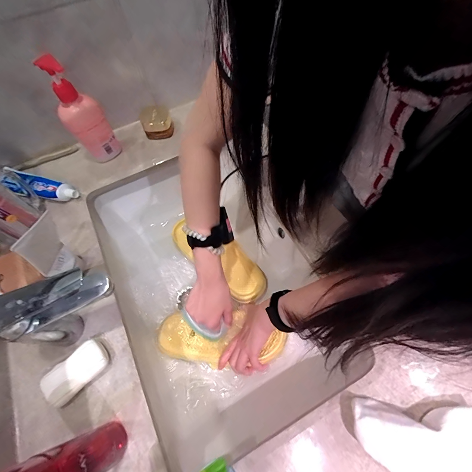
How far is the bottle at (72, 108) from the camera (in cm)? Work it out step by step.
Endpoints: (34, 61), (118, 155)
Actual span ~ 23.1 cm
Span in the image = sqrt((118 - 34)**2 + (155 - 61)**2) = 126 px
Focal length ~ 240 px
Distance from the camera = focal length * actual span / span in the image = 240 * 23.1 / 126 = 44.0 cm
